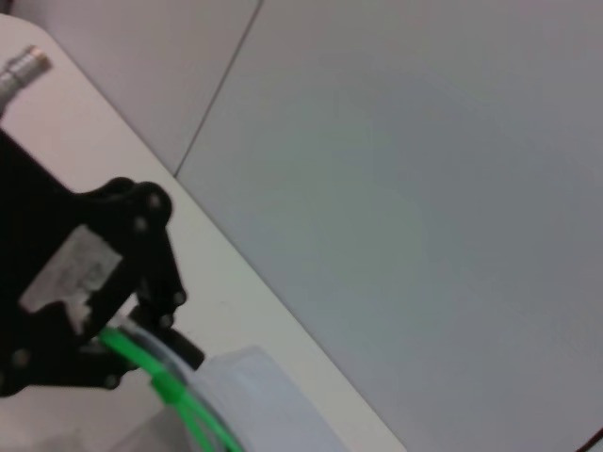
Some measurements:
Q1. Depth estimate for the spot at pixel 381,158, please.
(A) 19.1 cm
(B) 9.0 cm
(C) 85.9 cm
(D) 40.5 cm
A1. (D) 40.5 cm

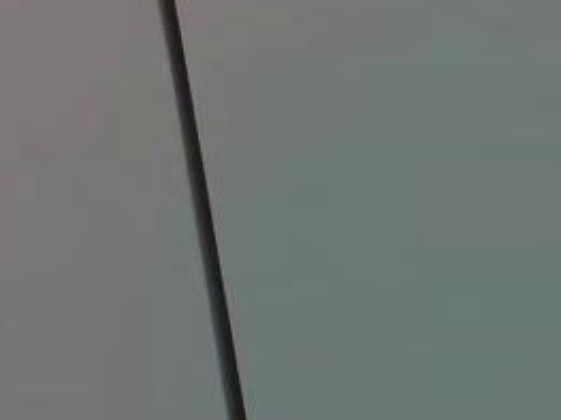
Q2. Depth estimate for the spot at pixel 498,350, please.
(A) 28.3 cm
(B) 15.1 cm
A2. (A) 28.3 cm

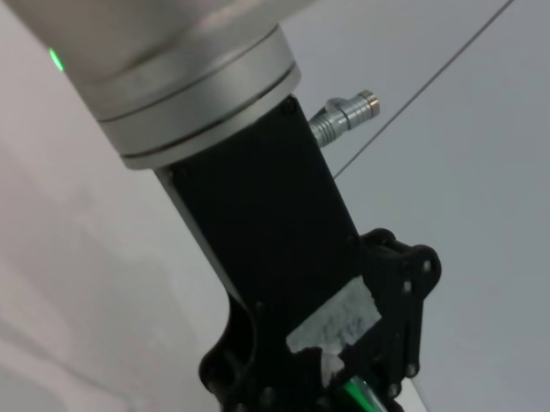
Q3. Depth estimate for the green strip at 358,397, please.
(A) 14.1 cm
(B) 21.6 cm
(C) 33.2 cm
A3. (A) 14.1 cm

